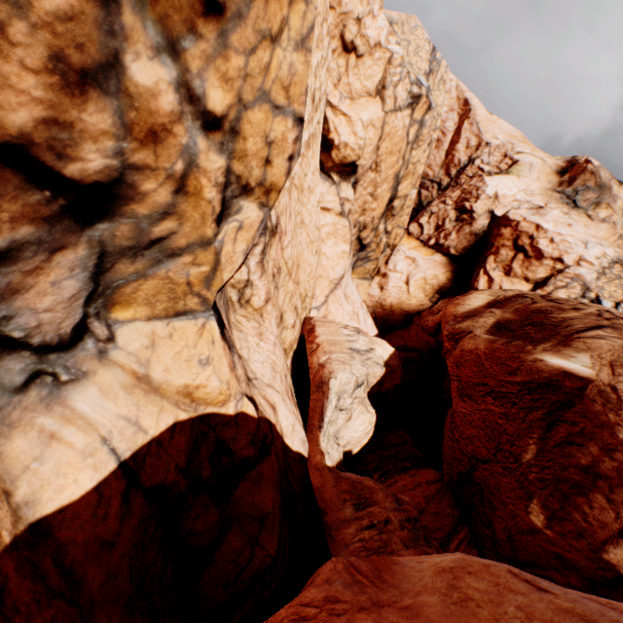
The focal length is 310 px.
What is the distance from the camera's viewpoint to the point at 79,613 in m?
5.45

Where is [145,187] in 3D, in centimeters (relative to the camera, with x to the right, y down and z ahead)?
(-299, -223, 561)

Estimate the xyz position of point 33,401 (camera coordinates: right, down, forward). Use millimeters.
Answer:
(-5621, 1821, 6301)

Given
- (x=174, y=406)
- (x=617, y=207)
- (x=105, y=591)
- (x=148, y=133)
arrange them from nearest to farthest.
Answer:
(x=148, y=133)
(x=105, y=591)
(x=174, y=406)
(x=617, y=207)

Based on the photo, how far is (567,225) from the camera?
1244 inches

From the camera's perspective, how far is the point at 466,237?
33.5 meters

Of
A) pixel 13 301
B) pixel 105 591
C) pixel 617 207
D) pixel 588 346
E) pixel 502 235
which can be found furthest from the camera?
pixel 617 207

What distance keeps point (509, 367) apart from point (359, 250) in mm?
20424

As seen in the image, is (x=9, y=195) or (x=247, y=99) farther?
(x=247, y=99)

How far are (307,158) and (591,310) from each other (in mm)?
16719

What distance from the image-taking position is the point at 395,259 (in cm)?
3469

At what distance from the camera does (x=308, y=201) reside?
17.7 m

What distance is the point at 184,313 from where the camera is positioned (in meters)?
8.30

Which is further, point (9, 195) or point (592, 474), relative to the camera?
point (592, 474)

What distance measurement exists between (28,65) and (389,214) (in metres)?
29.3

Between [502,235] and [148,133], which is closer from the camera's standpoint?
[148,133]

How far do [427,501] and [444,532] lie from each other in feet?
4.92

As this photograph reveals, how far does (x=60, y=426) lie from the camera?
6.48 m

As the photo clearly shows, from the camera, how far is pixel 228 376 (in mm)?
9266

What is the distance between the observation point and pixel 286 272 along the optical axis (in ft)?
50.7

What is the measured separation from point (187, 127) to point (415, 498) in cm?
1960

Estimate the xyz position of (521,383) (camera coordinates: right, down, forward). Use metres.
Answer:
(8.72, 2.97, 12.95)

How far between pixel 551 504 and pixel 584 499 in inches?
42.2
